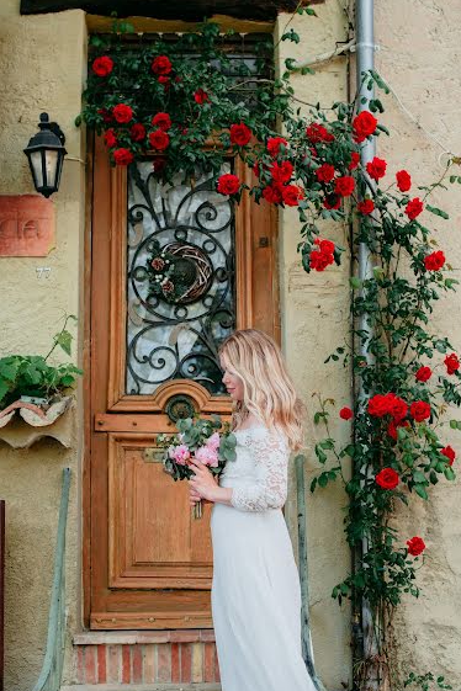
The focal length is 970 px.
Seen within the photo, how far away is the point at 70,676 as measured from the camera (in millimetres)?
4525

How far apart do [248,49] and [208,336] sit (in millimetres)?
1562

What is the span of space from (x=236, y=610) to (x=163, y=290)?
1936 mm

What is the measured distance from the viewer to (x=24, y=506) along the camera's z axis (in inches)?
182

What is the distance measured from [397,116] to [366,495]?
6.32 ft

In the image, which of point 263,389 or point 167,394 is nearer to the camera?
point 263,389

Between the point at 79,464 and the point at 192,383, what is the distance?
2.28 feet

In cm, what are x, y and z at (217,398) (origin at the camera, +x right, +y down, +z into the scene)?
(-7, 27, 493)

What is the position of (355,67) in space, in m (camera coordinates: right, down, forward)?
(0.64, -1.42, 4.96)

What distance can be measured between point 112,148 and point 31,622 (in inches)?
92.1

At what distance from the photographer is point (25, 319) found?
473 cm

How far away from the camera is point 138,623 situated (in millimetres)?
4733

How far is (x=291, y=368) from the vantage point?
4.77 metres

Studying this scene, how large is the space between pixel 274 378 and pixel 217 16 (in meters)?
2.29

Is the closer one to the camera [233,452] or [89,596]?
[233,452]

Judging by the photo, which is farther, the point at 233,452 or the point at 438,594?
the point at 438,594

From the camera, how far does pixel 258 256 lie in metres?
5.05

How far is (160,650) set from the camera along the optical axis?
4554 millimetres

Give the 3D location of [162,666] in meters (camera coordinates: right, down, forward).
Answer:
(-0.32, 1.50, 4.54)

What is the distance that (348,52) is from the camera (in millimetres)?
4947

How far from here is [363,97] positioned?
476cm
